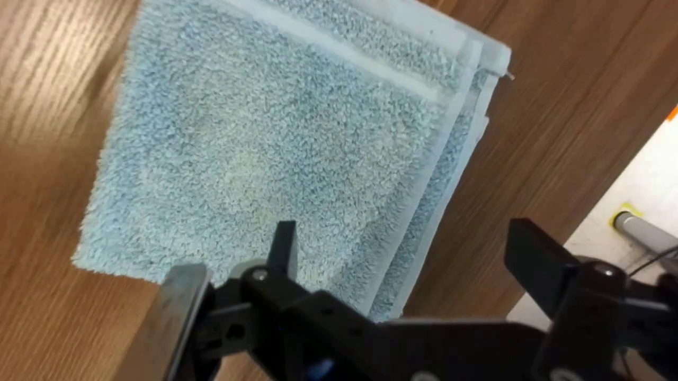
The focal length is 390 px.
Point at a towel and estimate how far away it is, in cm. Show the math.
Location: (297, 137)
Edge pixels: (114, 111), (462, 171)
Span in the image = sqrt((462 - 114)**2 + (171 - 111)**2) = 353 px
Actual span ~ 18.3 cm
Distance = focal length * actual span / span in the image = 390 * 18.3 / 353 = 20.2 cm
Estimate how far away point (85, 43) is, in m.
0.176
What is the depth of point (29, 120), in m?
0.183
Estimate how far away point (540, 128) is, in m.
0.232
